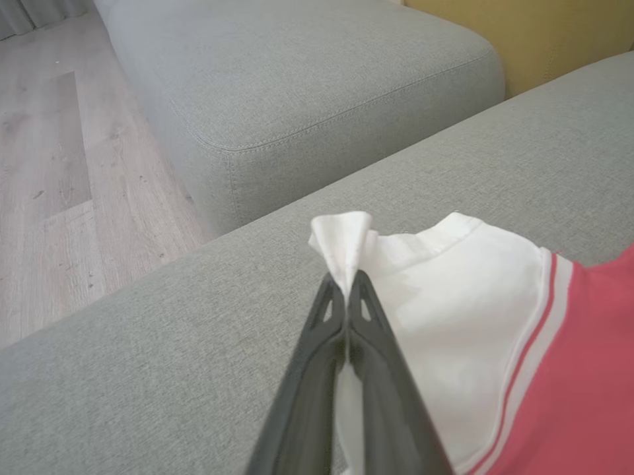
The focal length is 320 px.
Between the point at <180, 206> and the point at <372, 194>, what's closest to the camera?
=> point at <372, 194>
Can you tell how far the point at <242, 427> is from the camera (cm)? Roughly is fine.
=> 16
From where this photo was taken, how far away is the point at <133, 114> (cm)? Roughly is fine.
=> 128
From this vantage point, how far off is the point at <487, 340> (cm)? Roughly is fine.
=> 14
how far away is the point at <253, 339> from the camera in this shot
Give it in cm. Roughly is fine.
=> 19
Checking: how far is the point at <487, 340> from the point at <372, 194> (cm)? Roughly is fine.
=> 16
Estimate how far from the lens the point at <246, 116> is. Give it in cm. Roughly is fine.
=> 43
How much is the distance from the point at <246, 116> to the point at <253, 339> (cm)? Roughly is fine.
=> 33
